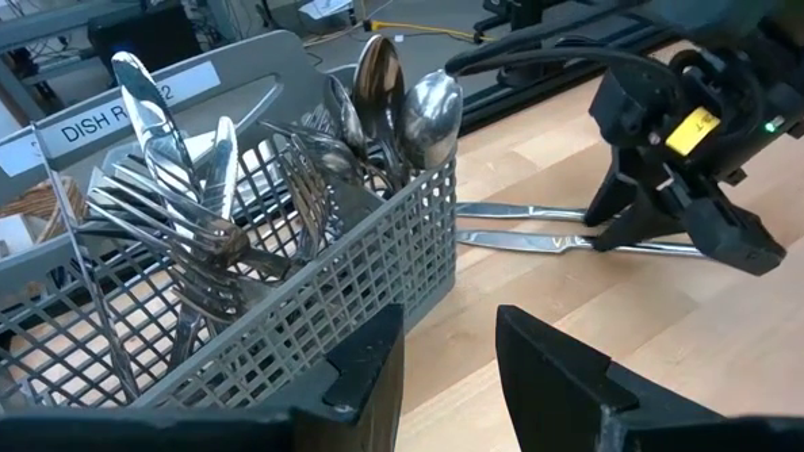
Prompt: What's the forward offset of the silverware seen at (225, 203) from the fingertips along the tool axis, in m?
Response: 0.106 m

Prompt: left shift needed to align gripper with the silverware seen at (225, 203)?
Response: yes

